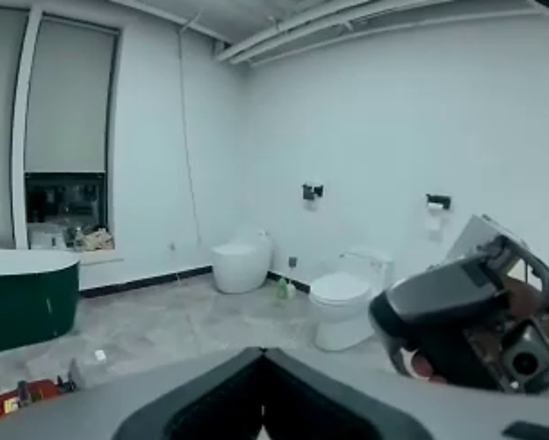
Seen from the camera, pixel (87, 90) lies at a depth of 206 cm.
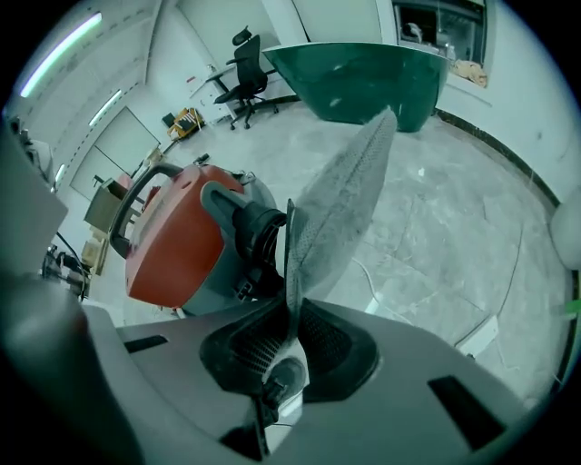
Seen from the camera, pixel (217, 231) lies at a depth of 13 cm.
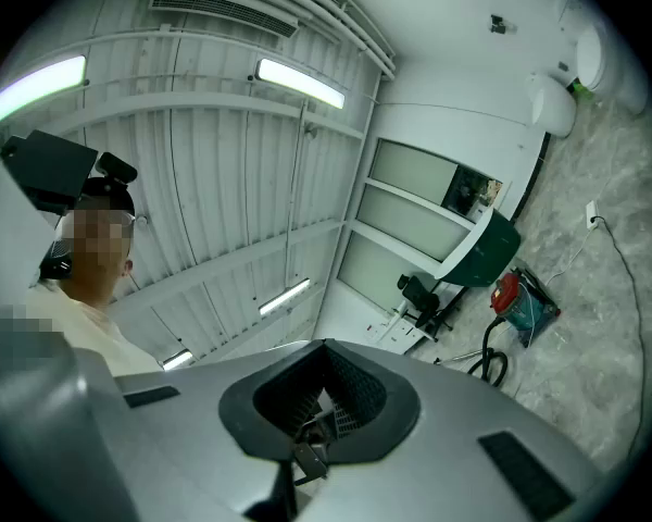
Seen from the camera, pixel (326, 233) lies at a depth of 354 cm.
